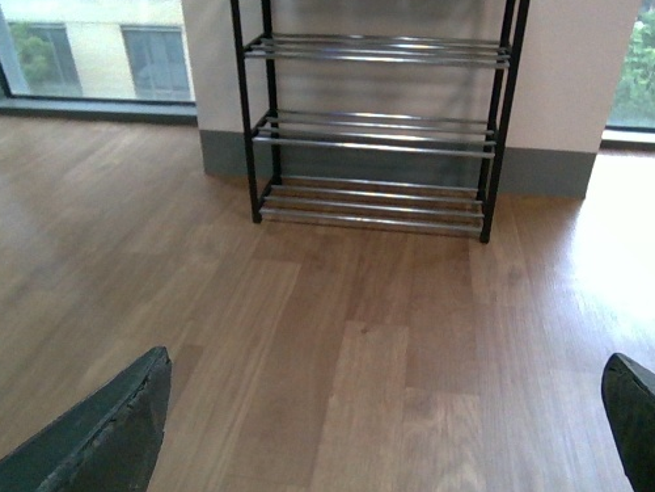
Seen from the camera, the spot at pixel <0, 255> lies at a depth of 1.07 m.
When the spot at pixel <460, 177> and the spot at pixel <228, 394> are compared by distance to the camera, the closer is the spot at pixel <228, 394>.
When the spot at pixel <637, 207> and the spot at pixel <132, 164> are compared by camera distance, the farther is the spot at pixel <132, 164>.
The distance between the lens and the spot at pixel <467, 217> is 1.18 m.
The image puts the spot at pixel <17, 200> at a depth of 1.29 m.
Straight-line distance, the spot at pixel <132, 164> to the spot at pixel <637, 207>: 1.32 m.
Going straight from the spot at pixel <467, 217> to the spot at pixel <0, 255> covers 0.99 m.
